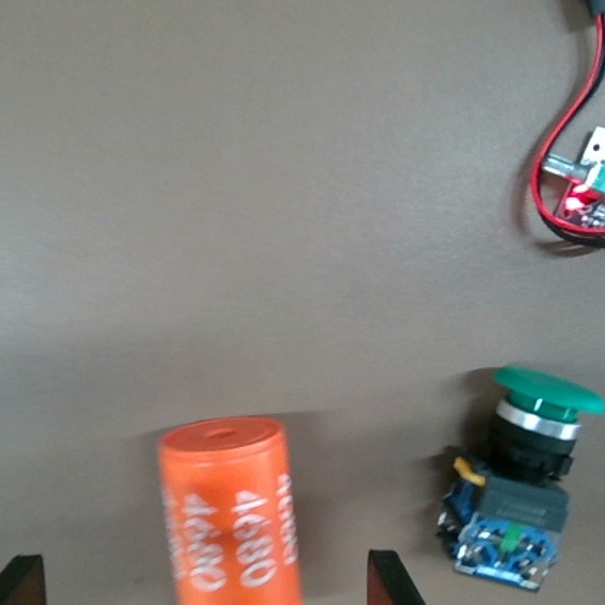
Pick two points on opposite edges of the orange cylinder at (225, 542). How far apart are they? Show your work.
Physical span ≈ 4.5 cm
Edge pixels: (170, 549), (294, 535)
Span in pixels = √((294 − 170)² + (549 − 535)²) = 125 px
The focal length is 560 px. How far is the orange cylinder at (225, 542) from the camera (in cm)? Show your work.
Depth = focal length × physical span ÷ span in pixels = 560 × 4.5 ÷ 125 = 20.2 cm
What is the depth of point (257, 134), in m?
0.212
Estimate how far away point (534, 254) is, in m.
0.216
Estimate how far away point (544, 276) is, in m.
0.217
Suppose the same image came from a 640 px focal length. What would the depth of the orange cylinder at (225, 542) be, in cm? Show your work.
Depth = focal length × physical span ÷ span in pixels = 640 × 4.5 ÷ 125 = 23.0 cm
